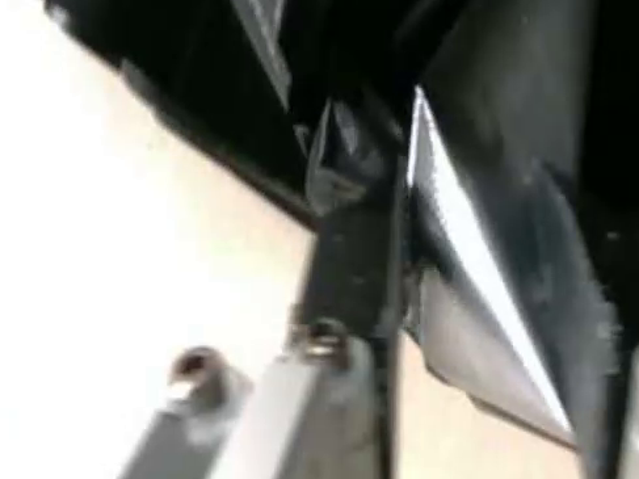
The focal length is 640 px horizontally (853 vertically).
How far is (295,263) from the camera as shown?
12.51 inches

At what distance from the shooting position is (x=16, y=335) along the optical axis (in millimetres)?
290

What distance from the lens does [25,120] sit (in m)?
0.27

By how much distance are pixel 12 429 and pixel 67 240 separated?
0.07 meters

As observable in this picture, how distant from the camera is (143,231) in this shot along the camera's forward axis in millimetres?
294

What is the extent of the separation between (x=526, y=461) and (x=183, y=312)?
0.729 ft

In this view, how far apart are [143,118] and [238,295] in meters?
0.07

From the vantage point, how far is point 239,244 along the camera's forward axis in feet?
1.00

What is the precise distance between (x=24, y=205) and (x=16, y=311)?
0.04 meters

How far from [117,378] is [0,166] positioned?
84mm

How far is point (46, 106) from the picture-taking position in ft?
0.90

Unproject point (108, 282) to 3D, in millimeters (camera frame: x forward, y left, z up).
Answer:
(295, 90, -14)

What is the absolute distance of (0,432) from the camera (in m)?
0.30

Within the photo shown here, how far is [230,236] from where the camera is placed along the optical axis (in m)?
0.30

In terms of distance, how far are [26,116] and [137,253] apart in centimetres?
6.0

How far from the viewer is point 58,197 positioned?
282mm

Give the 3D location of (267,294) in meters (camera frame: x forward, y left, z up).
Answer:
(0.316, 0.024, -0.020)

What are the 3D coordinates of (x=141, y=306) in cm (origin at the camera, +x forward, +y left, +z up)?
(30.1, 7.8, -2.2)
